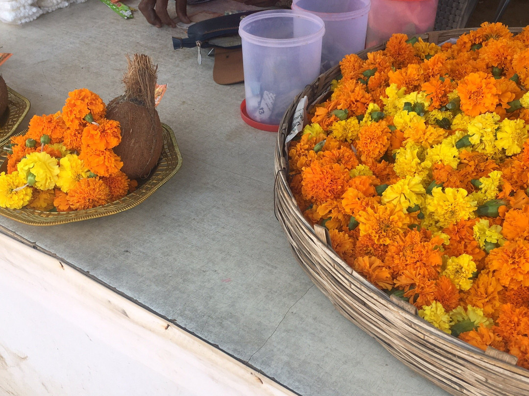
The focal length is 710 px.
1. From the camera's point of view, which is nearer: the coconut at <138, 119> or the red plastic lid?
The coconut.
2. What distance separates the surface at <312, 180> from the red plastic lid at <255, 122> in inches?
13.8 inches.
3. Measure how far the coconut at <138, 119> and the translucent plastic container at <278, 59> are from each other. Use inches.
10.7 inches.
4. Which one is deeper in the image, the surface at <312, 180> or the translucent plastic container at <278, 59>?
The translucent plastic container at <278, 59>.
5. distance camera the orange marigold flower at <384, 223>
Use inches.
33.3 inches.
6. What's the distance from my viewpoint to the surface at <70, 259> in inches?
37.9 inches.
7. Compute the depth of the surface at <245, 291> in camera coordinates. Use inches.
36.2 inches.
